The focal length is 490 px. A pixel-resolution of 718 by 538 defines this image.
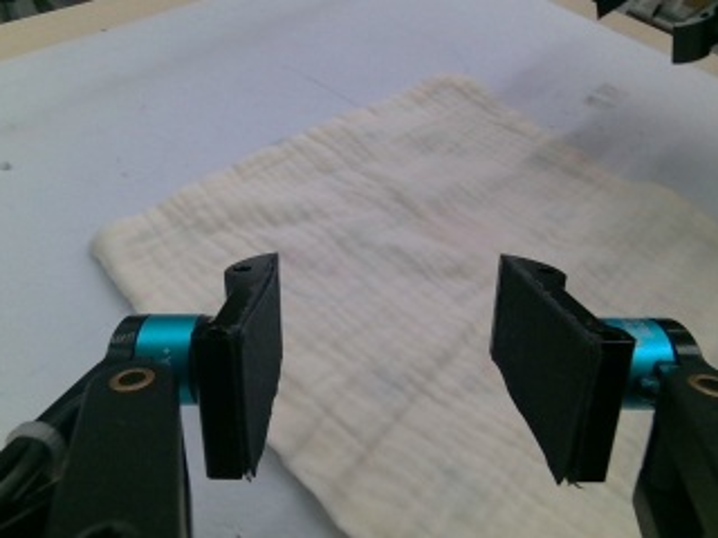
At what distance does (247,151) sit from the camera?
0.285 meters

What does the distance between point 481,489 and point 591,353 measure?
0.447 ft

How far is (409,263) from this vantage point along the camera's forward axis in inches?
9.94

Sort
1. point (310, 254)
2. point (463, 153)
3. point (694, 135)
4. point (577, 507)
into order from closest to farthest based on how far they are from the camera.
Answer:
point (577, 507) → point (310, 254) → point (463, 153) → point (694, 135)

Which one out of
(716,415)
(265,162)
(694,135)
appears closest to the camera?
(716,415)

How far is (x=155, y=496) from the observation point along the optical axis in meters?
0.049

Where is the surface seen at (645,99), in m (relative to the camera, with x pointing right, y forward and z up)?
(0.240, 0.415, 0.142)

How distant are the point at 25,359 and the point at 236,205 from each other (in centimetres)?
11.9

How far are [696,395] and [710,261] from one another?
0.285m

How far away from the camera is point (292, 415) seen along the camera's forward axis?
191 millimetres

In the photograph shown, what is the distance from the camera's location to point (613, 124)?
379 mm

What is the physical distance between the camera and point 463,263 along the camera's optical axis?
259 millimetres

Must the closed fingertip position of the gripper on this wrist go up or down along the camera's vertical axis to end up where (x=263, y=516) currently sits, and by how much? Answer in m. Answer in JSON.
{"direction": "down", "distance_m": 0.079}

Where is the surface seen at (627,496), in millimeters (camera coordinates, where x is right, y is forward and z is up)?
(107, 197, -91)

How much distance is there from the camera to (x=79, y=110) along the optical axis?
280 millimetres

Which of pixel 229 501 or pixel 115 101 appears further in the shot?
pixel 115 101

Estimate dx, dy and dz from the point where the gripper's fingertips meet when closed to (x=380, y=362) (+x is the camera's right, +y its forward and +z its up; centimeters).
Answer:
(0.4, 10.0, -3.3)

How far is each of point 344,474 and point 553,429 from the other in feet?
0.386

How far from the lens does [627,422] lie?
0.715ft

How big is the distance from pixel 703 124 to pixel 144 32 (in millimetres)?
443

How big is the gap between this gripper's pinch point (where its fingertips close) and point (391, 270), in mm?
134

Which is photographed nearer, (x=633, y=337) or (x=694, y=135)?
(x=633, y=337)

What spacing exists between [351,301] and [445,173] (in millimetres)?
119

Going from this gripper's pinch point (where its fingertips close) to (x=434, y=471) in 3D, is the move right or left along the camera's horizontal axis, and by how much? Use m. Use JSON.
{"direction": "right", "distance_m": 0.023}

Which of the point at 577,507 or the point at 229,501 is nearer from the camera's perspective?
the point at 229,501

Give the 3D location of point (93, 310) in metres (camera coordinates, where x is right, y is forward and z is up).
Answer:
(-0.113, 0.203, -0.018)

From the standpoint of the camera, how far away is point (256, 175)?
0.272 metres
